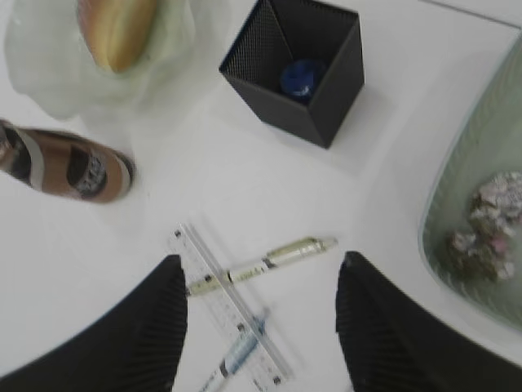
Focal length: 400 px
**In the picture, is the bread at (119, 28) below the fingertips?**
No.

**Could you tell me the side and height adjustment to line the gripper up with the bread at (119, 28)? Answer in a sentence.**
The in-plane displacement between the gripper axis and the bread at (119, 28) amounts to 5 inches to the left and 2 inches up.

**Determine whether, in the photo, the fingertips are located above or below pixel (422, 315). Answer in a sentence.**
In the photo, the fingertips are above pixel (422, 315).

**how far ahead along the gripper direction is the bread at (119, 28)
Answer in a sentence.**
Only counting the approach direction, the bread at (119, 28) is forward of the fingertip plane by 12 inches.

